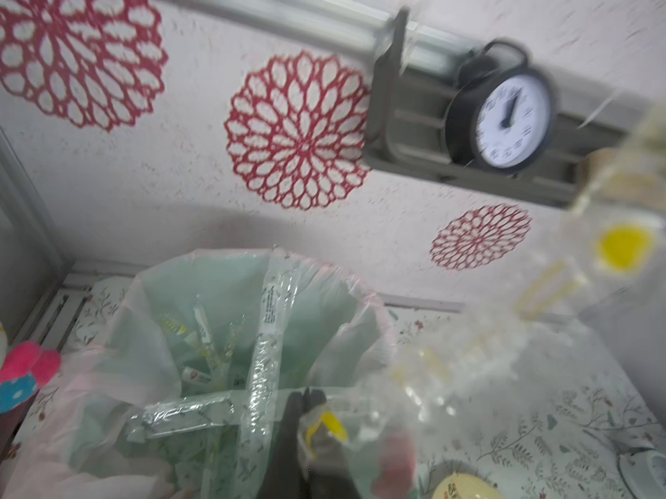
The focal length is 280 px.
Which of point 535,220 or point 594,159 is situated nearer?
point 594,159

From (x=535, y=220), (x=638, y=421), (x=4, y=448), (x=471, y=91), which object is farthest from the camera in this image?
(x=638, y=421)

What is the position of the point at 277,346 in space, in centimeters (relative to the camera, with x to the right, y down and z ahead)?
(-4.8, 7.6, 23.1)

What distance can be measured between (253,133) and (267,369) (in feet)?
0.861

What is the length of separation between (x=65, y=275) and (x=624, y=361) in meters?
1.177

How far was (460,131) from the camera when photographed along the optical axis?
265 millimetres

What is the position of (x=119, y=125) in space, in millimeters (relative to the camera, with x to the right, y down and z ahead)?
(-260, -141, 320)

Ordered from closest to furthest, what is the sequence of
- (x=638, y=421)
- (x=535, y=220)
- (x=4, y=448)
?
(x=4, y=448) → (x=535, y=220) → (x=638, y=421)

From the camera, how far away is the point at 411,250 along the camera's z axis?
1.765 ft

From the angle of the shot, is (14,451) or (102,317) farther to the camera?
(102,317)

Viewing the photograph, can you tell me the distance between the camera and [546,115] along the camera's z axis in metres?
0.264

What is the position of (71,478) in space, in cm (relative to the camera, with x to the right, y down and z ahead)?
(-13.1, 10.8, 13.1)

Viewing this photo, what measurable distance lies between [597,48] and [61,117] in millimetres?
599

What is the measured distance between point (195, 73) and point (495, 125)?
0.307 metres

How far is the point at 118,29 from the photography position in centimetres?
26.3

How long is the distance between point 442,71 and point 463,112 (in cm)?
5.0

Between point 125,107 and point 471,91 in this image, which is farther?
point 125,107

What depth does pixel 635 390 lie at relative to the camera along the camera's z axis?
64.8 centimetres

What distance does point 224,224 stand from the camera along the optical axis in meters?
0.442

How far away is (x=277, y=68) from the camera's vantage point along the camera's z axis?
30.3 centimetres

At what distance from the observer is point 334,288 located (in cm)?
26.8

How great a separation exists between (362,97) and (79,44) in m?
0.301

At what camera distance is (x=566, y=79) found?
1.040 ft
